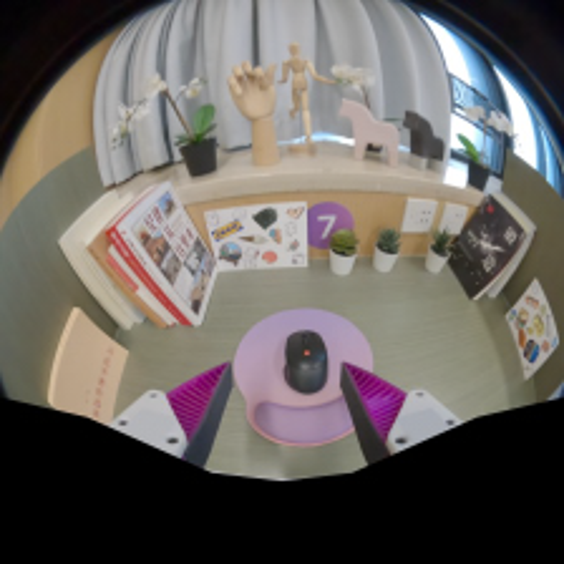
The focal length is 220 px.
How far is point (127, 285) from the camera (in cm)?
32.1
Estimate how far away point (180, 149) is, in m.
0.375
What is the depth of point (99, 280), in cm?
31.7
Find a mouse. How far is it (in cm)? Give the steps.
Position in the image: (305, 351)
Endpoints: (288, 361), (326, 361)
Size in the image = 326 − 288 = 38 px
Physical size ≈ 5.4 cm
Depth = focal length × physical size / size in the image = 220 × 5.4 / 38 = 31.3 cm
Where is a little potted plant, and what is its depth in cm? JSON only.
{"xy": [386, 250], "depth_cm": 44.4}
